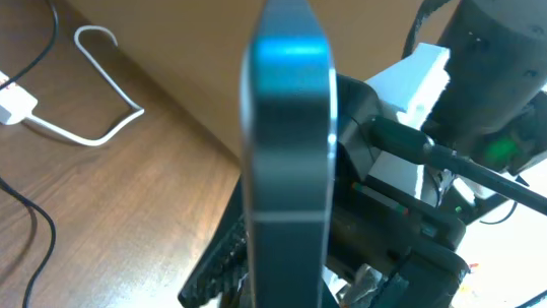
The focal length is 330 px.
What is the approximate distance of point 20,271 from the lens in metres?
0.365

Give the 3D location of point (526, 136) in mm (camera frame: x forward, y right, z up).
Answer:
(219, 175, 12)

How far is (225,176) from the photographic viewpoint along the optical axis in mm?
874

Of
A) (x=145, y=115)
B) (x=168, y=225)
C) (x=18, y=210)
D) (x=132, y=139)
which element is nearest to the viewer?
(x=18, y=210)

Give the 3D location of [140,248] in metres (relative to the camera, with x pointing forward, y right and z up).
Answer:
(0.507, -0.203, -0.145)

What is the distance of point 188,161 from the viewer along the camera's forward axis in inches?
30.75

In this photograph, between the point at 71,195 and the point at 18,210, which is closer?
the point at 18,210

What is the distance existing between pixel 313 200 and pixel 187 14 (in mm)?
907

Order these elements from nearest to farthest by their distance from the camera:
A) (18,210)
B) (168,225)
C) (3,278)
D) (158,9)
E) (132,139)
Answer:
(3,278) → (18,210) → (168,225) → (132,139) → (158,9)

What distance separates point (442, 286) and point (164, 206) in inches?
21.97

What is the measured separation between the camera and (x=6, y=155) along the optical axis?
44.5 cm

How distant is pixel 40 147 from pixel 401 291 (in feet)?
1.767

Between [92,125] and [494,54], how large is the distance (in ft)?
2.074

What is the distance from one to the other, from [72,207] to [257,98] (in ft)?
1.678

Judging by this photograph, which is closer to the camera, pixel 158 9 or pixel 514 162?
pixel 514 162

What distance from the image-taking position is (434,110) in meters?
0.186

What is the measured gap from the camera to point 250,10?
829mm

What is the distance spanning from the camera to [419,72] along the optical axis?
0.507 ft

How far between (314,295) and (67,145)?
0.582 m

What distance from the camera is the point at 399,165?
0.170m

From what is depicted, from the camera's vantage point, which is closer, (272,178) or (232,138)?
(272,178)

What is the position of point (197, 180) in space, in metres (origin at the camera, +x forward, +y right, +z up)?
(0.755, -0.172, -0.060)

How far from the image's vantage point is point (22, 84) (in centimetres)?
54.9
